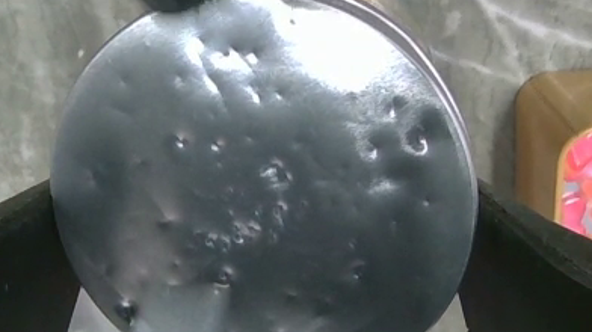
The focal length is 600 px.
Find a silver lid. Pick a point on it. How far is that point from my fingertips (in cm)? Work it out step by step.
Where the fingertips would meet: pixel (268, 184), depth ≈ 14.9 cm
Silver lid: pixel (263, 180), depth ≈ 11.1 cm
Ahead = object depth - fingertip depth = 11.1 - 14.9 = -3.8 cm
Right of the fingertips ≈ 0.0 cm
Down from the fingertips ≈ -0.5 cm
Distance = sqrt(ahead^2 + right^2 + down^2) = sqrt((-3.8)^2 + 0.0^2 + (-0.5)^2) = 3.8 cm
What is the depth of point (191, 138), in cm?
11.1
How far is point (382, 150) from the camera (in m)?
0.108
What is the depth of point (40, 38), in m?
0.225
